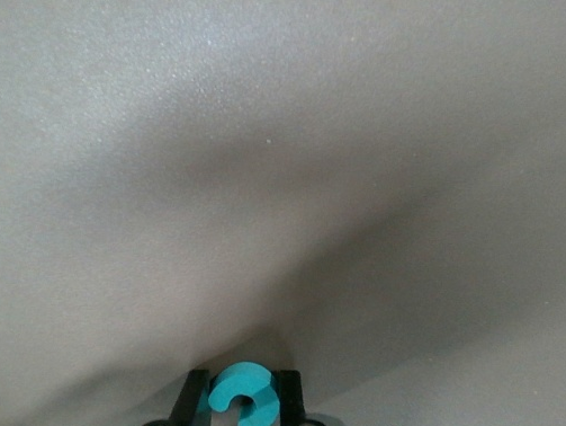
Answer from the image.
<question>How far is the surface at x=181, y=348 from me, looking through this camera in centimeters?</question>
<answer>15.0 cm.</answer>
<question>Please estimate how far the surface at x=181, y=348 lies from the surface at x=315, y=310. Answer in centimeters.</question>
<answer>4.9 cm.</answer>
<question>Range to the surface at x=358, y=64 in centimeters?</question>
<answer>13.7 cm.</answer>
